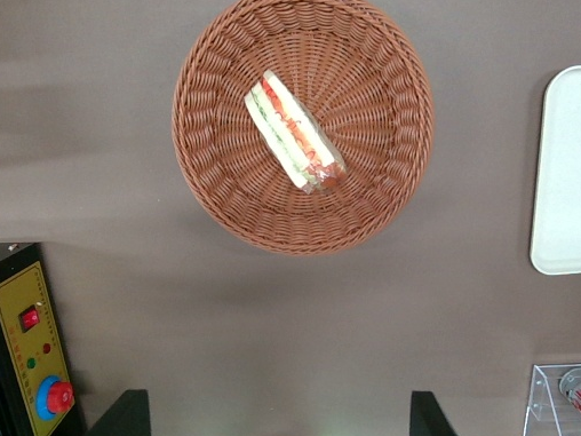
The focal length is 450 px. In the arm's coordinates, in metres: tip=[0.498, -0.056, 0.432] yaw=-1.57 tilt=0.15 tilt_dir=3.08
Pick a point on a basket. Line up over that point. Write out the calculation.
Basket: pixel (337, 52)
Going straight down, the gripper lands at: (307, 195)
Gap right in the picture ≈ 0.037 m
Gap up in the picture ≈ 0.166 m
Picture right, in the arm's axes = (cos(yaw), sin(yaw)) = (cos(-1.57), sin(-1.57)) = (0.001, -1.000)
Picture up, in the arm's axes = (-sin(yaw), cos(yaw)) = (1.000, 0.001)
Move = gap right × picture right + gap up × picture up = 0.037 × (0.001, -1.000) + 0.166 × (1.000, 0.001) = (0.166, -0.037) m
New position = tip + move = (0.498, -0.056) + (0.166, -0.037) = (0.664, -0.093) m
Distance to move = √(0.166² + (-0.037)²) = 0.170 m
Lined up to begin with (within 0.02 m)? 0.170 ≥ 0.02, so no
